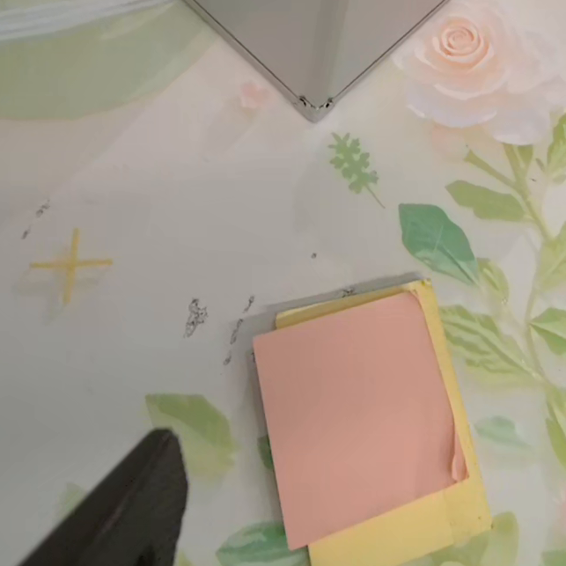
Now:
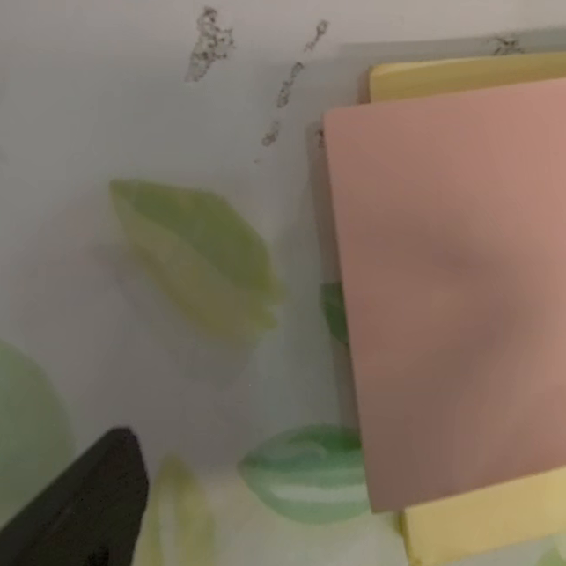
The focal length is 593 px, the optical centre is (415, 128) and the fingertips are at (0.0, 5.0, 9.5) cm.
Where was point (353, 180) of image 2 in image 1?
[269, 372]
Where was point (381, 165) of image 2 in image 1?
[283, 362]
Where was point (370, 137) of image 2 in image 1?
[276, 348]
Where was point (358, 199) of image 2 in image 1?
[272, 381]
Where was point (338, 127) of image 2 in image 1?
[260, 346]
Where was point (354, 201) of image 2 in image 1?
[270, 383]
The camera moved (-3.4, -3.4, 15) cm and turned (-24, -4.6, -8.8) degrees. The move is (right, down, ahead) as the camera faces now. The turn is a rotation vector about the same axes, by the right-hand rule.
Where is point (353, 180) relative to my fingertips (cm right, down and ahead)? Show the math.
In image 1: (269, 372)
Lens distortion: small, but non-square pixels can throw off triangulation
Depth ≈ 11.8 cm
Right of the camera = (x - centre x) · depth / focal length = (353 - 415) · 11.8 / 593 = -1.2 cm
Down from the camera = (y - centre y) · depth / focal length = (180 - 128) · 11.8 / 593 = 1.0 cm
From the fingertips = (right, down, depth) - fingertips = (-1.2, 1.0, 11.8) - (0.0, 5.0, 9.5) = (-1.2, -4.0, 2.3) cm
Is that point where the fingertips would close? no
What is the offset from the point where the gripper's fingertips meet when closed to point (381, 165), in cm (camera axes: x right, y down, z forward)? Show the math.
In image 1: (283, 362)
Lens distortion: small, but non-square pixels can throw off triangulation
Depth ≈ 12.0 cm
Right of the camera = (x - centre x) · depth / focal length = (381 - 415) · 12.0 / 593 = -0.7 cm
Down from the camera = (y - centre y) · depth / focal length = (165 - 128) · 12.0 / 593 = 0.7 cm
From the fingertips = (right, down, depth) - fingertips = (-0.7, 0.7, 12.0) - (0.0, 5.0, 9.5) = (-0.7, -4.3, 2.5) cm
Is that point where the fingertips would close? no
